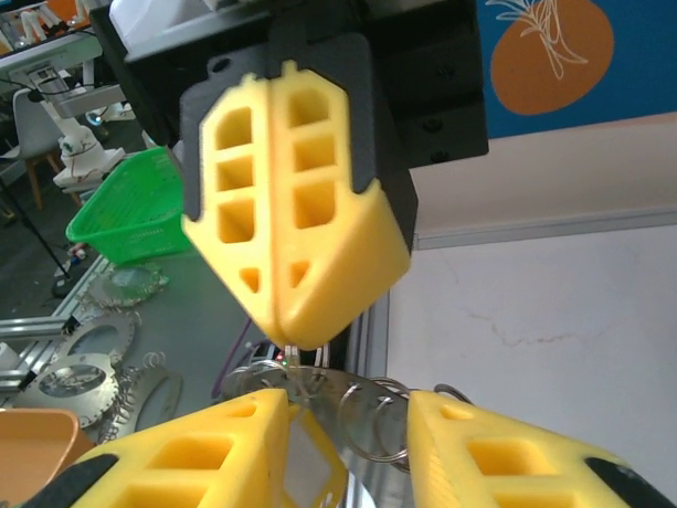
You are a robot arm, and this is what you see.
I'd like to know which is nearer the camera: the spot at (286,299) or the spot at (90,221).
The closer one is the spot at (286,299).
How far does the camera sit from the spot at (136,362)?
Somewhere near 659 mm.
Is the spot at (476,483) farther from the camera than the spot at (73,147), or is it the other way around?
The spot at (73,147) is further.
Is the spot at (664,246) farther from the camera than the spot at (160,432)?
yes
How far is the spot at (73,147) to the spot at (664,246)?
Roughly 1365 mm in a straight line.
